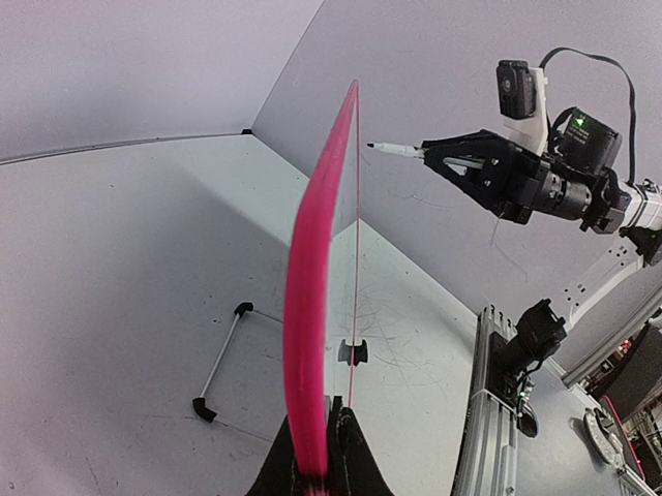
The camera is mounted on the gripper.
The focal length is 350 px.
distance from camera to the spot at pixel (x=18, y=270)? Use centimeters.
Around 26.5 cm
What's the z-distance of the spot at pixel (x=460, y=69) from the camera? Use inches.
Around 25.6 in
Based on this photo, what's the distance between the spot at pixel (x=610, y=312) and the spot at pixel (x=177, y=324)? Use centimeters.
Around 88.1 cm
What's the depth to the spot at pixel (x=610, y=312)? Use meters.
Around 0.625 m
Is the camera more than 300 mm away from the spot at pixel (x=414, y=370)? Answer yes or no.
Yes
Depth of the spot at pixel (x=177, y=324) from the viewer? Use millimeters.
Around 339 mm
